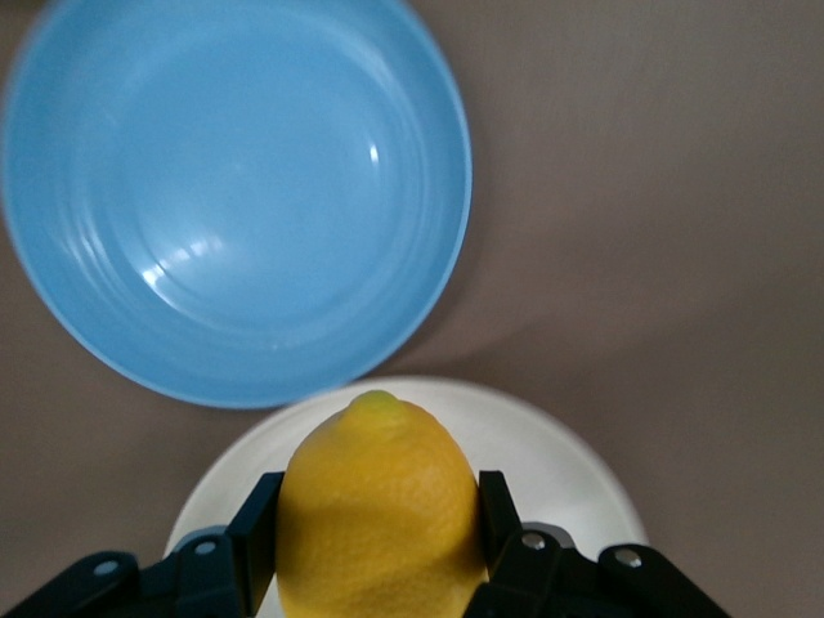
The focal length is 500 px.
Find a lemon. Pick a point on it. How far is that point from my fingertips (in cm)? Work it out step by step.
Where the fingertips would meet: at (382, 492), depth ≈ 16.4 cm
Lemon: at (376, 506), depth ≈ 12.5 cm
Forward = object depth - fingertip depth = 12.5 - 16.4 = -3.9 cm
Right of the fingertips ≈ 0.1 cm
Down from the fingertips ≈ -1.1 cm
Distance = sqrt(forward^2 + right^2 + down^2) = sqrt((-3.9)^2 + 0.1^2 + (-1.1)^2) = 4.1 cm
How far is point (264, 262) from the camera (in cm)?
23.1
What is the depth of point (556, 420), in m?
0.244
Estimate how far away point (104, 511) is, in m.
0.248
